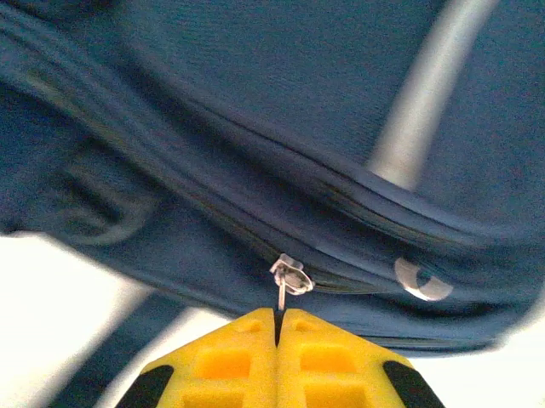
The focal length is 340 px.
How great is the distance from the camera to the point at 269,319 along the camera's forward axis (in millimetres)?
84

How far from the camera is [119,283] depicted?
17.5 centimetres

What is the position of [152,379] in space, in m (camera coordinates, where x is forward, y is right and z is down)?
(0.059, -0.021, 0.032)

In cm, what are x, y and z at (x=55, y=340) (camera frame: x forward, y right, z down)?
(16.4, -10.7, 6.8)

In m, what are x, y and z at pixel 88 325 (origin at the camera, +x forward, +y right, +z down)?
(0.169, -0.094, 0.063)

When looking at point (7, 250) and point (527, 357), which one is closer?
point (7, 250)

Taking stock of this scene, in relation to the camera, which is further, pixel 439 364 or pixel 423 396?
pixel 439 364

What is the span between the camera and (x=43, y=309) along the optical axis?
0.535 ft

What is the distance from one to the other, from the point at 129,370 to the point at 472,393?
23.8cm

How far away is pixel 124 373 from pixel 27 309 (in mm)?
57

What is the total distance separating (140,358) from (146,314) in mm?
23

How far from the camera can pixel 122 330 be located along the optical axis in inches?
6.82

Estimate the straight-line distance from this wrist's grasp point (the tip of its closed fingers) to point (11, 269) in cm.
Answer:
14.4

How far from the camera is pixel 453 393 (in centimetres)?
23.8

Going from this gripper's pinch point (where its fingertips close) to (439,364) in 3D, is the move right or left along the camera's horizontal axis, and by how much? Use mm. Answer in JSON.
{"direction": "right", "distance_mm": 117}

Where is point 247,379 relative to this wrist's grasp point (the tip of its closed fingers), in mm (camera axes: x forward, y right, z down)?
(-34, -6, -3)

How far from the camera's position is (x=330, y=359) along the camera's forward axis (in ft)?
0.237

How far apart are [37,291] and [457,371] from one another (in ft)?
0.898

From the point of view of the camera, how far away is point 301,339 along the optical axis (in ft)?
0.240

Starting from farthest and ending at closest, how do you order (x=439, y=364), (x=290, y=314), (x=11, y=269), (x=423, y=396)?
(x=439, y=364) > (x=11, y=269) > (x=290, y=314) > (x=423, y=396)

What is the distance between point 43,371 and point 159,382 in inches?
5.74

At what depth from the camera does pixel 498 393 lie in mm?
252

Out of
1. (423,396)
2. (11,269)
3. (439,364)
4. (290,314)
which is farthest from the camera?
(439,364)

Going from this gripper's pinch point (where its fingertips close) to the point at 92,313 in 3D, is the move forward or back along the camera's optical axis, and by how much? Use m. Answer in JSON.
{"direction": "forward", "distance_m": 0.077}

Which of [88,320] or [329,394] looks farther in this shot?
[88,320]

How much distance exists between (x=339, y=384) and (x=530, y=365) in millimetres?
301

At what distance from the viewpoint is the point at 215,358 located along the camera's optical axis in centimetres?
7.1
